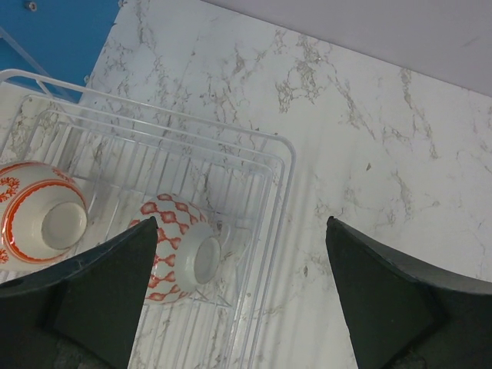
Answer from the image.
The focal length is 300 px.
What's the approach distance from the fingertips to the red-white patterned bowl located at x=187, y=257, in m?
About 0.046 metres.

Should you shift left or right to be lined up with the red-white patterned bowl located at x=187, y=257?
Easy: left.

